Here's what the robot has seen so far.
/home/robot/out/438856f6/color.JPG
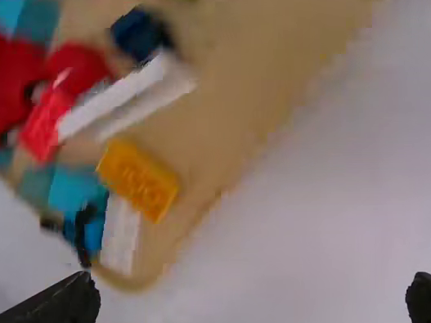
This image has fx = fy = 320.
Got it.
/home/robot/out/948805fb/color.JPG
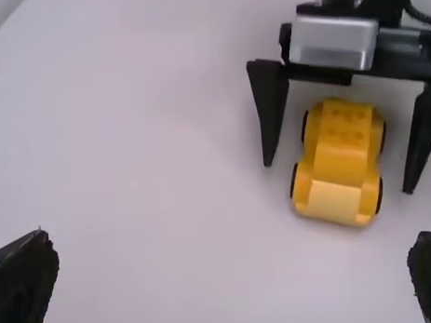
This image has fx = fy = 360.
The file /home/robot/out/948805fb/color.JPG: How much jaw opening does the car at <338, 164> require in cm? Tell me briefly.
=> 5.1 centimeters wide.
